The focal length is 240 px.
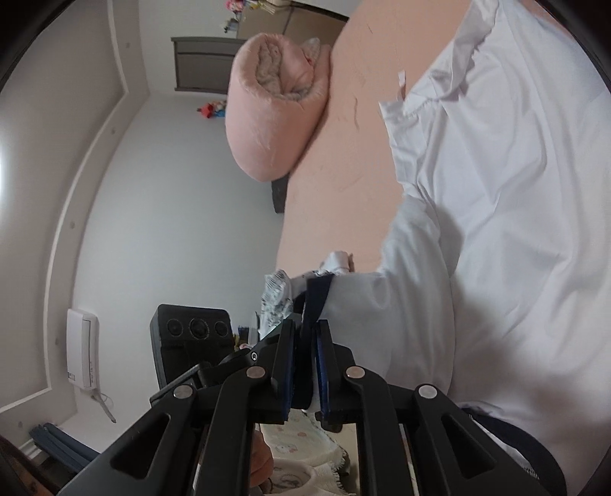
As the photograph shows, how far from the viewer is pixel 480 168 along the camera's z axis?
161mm

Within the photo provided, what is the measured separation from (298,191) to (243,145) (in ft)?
1.117

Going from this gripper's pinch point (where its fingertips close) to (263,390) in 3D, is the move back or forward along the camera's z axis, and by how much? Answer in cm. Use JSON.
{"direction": "back", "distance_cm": 5.5}

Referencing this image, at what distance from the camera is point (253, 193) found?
2.247 metres

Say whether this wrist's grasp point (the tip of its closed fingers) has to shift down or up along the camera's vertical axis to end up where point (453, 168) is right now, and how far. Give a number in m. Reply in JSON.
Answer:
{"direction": "up", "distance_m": 0.140}

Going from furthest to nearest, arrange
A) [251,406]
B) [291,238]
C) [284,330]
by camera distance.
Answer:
[291,238], [284,330], [251,406]

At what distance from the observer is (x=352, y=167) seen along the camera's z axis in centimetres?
47.4

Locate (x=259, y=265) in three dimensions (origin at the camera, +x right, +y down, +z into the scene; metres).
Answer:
(-0.416, -0.021, 2.139)

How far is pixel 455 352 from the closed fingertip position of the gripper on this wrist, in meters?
0.140

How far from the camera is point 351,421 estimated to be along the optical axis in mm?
68

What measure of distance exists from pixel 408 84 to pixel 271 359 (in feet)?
1.437

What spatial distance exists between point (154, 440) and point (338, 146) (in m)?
0.684

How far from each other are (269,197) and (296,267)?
1.690 meters

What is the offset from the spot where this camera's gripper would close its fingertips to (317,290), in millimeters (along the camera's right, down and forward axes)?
(6, -24, 1)

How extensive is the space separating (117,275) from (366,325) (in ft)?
7.566

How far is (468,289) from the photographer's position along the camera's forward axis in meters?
0.168

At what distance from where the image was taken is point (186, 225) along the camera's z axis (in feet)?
6.501

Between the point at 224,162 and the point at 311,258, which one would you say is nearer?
the point at 311,258

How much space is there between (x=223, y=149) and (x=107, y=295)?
6.229 ft

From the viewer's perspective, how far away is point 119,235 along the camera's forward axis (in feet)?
5.663

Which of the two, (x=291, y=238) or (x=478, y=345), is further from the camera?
(x=291, y=238)

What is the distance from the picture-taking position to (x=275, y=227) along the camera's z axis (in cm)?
225.0

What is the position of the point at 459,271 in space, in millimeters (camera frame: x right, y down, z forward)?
(140, 4, 181)

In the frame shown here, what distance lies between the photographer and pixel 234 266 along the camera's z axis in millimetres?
2065

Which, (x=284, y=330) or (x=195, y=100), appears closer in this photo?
(x=284, y=330)

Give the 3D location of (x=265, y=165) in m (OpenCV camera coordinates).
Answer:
(-0.181, -0.480, 1.029)

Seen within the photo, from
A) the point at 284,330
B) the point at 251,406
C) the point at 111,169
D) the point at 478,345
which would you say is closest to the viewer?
the point at 251,406
